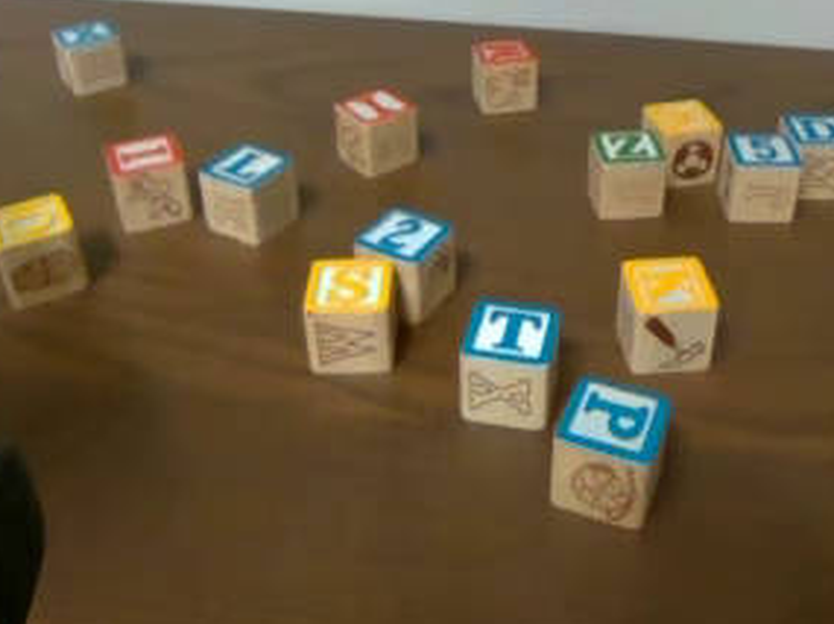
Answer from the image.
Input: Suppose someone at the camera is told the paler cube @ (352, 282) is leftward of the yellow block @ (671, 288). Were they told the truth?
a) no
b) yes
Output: b
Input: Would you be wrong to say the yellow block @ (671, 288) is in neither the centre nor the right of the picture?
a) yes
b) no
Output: a
